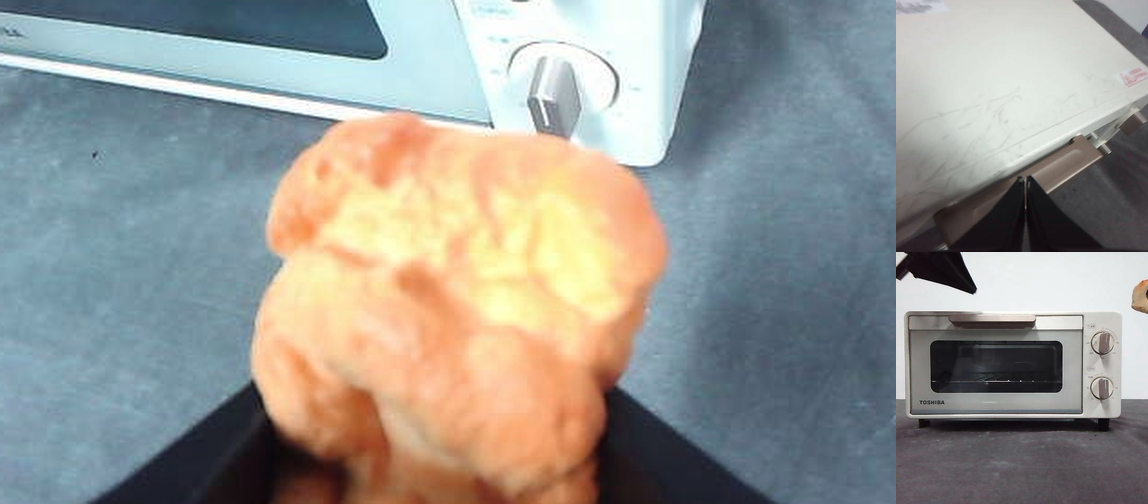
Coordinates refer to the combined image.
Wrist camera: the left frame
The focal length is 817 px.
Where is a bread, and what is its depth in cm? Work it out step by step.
Location: (456, 286)
Endpoints: (252, 363), (606, 406)
Size in the image = √((606 − 252)² + (406 − 363)²) = 357 px
Physical size ≈ 4.1 cm
Distance from the camera = focal length × physical size ÷ size in the image = 817 × 4.1 ÷ 357 = 9.4 cm
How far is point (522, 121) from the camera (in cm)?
30.5
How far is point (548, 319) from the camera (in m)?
0.091
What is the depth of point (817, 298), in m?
0.294
